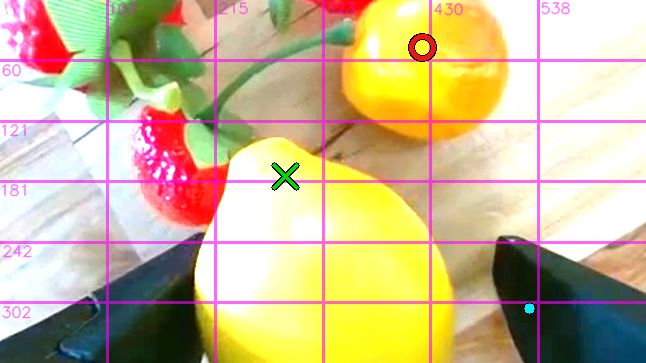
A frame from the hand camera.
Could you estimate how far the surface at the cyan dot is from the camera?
89 mm
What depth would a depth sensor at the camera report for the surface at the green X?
78 mm
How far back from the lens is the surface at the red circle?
83 mm
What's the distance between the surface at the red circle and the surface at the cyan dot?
49 mm
